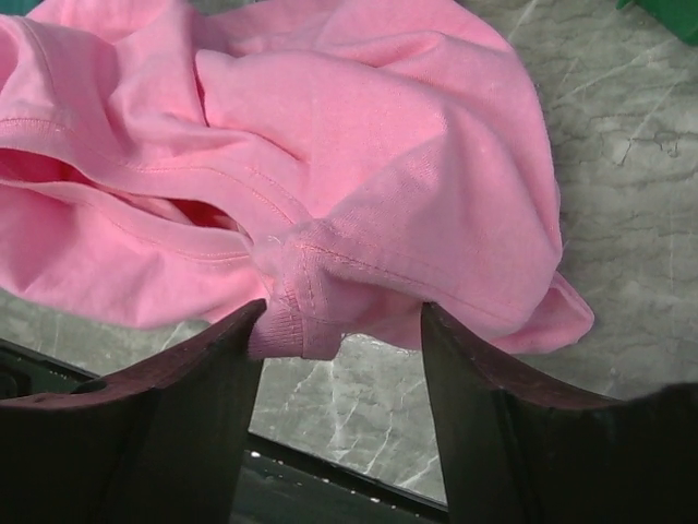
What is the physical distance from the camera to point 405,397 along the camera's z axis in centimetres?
23.5

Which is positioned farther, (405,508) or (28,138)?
(405,508)

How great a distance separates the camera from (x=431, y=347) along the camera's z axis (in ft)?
0.43

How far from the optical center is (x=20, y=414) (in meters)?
0.04

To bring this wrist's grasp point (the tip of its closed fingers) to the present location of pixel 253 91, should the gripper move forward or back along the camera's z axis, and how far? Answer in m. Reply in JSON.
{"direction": "forward", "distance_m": 0.034}

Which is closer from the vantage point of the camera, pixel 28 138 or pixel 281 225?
pixel 281 225

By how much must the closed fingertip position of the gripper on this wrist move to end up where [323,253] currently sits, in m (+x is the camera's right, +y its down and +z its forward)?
(-0.004, -0.020, -0.027)

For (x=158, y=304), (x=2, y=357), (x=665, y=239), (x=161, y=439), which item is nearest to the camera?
(x=161, y=439)

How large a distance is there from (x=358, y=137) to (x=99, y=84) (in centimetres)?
16.3

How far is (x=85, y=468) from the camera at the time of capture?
2.22 inches

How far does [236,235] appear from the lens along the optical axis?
7.28 inches

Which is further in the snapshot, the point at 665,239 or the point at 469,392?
the point at 665,239

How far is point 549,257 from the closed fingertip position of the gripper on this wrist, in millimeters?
79

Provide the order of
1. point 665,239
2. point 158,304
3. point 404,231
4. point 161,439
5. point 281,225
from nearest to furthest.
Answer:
point 161,439 < point 404,231 < point 281,225 < point 665,239 < point 158,304

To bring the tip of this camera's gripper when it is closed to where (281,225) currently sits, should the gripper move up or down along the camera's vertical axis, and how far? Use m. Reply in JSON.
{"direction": "up", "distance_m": 0.032}

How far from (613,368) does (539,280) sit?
0.265 feet

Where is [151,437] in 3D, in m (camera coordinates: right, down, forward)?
(-0.033, 0.029, 0.069)

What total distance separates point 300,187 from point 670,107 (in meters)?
0.17

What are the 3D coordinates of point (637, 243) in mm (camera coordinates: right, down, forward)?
(129, -7, 195)

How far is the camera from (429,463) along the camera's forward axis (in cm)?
23.2

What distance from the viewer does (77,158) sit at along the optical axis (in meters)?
0.20

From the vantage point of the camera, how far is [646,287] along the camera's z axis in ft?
0.64

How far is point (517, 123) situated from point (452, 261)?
5.8 cm

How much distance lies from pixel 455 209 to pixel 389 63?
0.07 meters

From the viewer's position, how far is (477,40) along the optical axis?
16.4 cm

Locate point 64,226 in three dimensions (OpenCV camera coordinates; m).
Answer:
(-0.157, -0.018, 0.227)

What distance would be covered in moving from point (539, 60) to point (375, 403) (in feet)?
0.65
